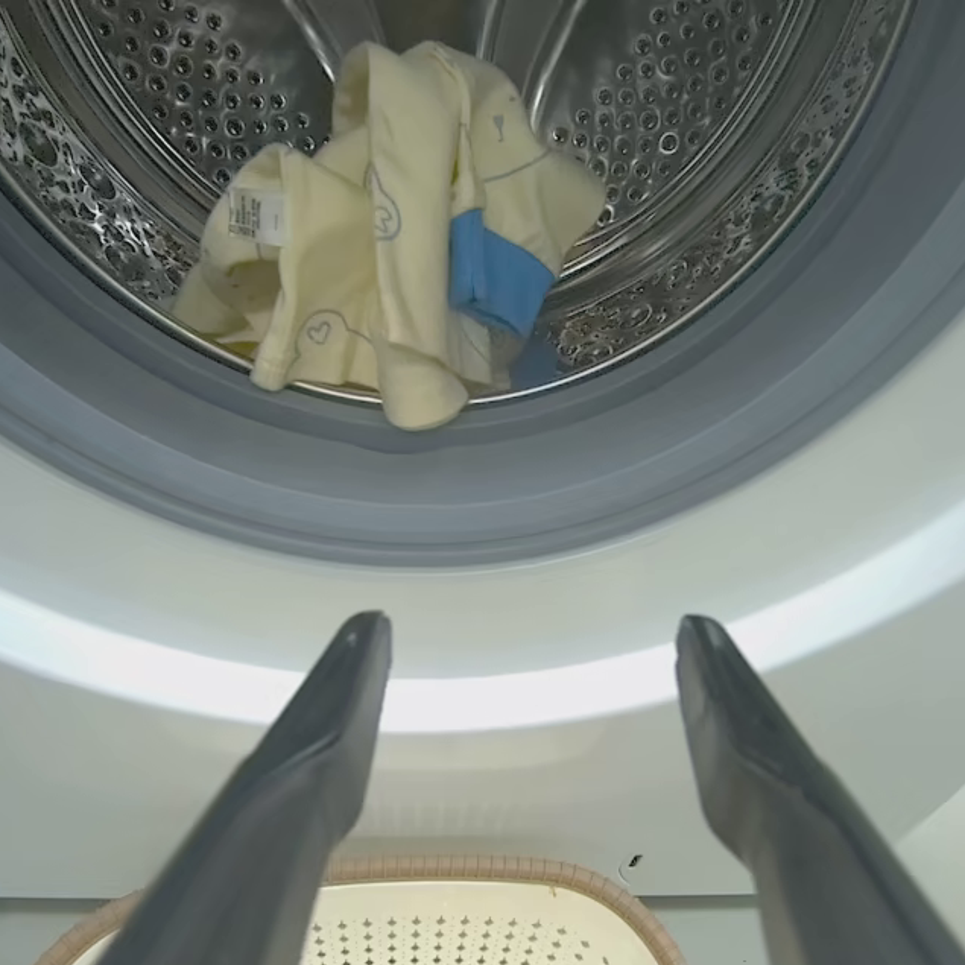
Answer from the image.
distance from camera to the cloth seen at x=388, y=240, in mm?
255 millimetres.
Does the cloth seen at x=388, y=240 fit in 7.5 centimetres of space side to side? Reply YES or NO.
NO.
